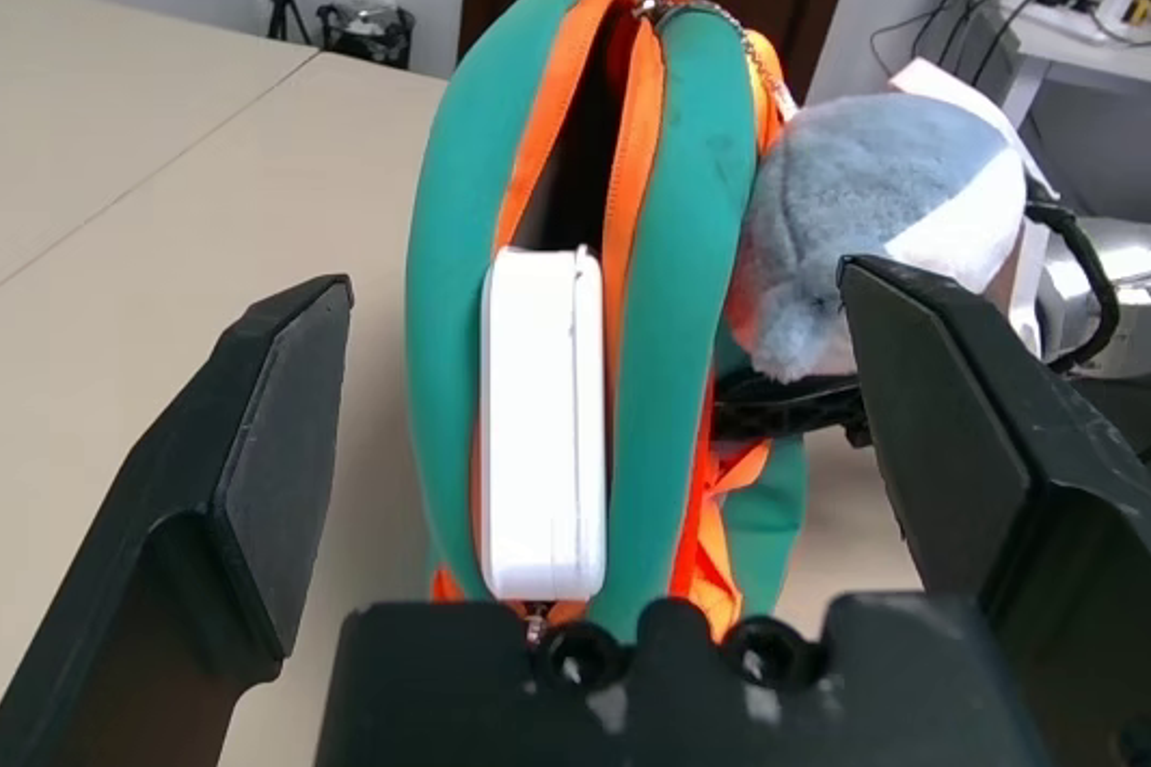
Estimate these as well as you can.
**Question:** Not the length, the width: how wide is the pencil case? Tell me briefly.
**Answer:** Somewhere near 0.030 m.

**Question:** How far does the pencil case extend at its longest? Tell me briefly.
**Answer:** 0.084 m or so.

**Question:** Guess how far the pencil case is from the lens. Tell me briefly.
**Answer:** It's about 0.203 m away.

